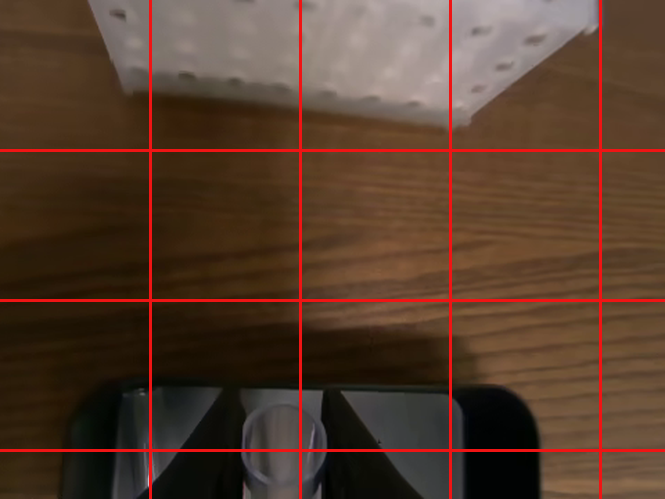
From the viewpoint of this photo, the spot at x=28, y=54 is 207 mm away.
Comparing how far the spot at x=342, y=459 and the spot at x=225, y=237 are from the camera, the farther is the spot at x=225, y=237.
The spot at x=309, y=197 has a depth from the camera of 233 mm.
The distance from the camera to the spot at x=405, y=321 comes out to 235 mm.
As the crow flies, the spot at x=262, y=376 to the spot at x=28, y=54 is 197 mm.
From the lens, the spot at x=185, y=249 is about 212 mm away.
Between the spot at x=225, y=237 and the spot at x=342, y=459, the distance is 164 mm.
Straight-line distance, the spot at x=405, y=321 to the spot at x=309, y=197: 80 mm.
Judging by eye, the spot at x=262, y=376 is 212 mm from the camera.
